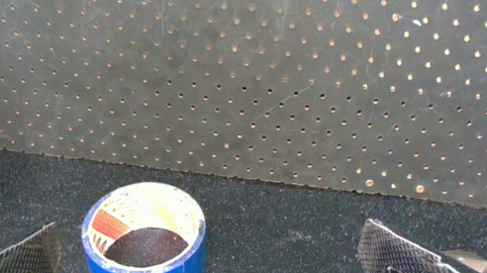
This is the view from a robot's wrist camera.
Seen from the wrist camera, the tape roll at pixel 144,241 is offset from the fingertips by 0.062 m to the left.
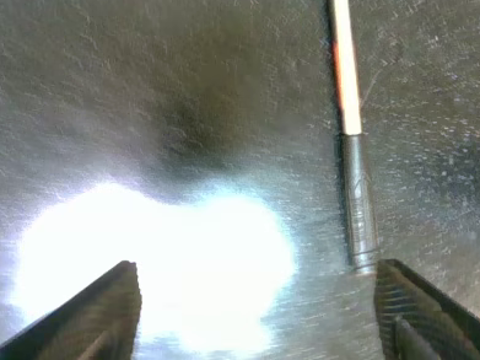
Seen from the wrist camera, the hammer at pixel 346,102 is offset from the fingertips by 0.048 m to the right.
